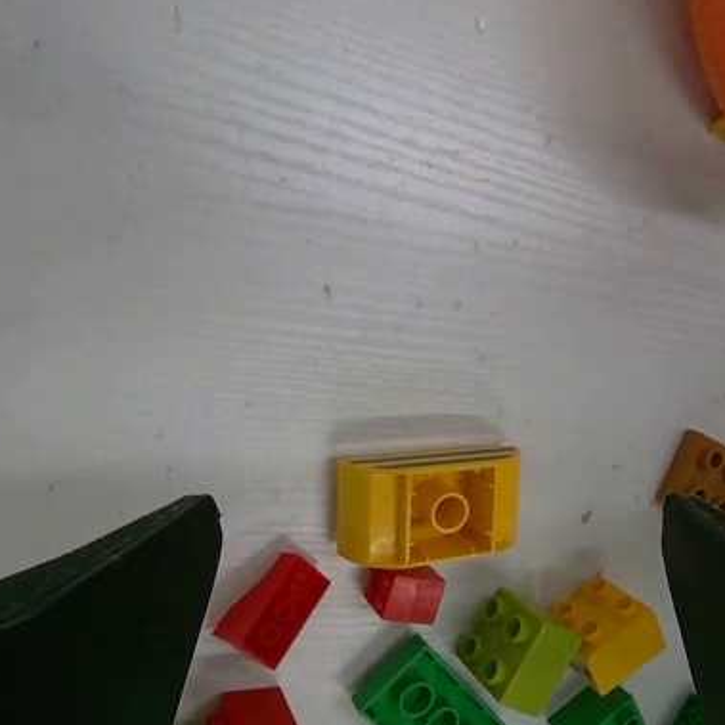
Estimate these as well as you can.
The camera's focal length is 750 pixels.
Which direction, left or right, in the image should the green brick seen at <414, 697> be carried to place it onto the brown lego seen at <712, 471>? right
Right or left: which direction should I push the yellow brick seen at <618, 630> to close its gap with the photo's centre line? left
From the camera's view, to catch the green brick seen at <414, 697> before it topples sideways into the yellow brick seen at <618, 630>, put the support on its right or left side? right
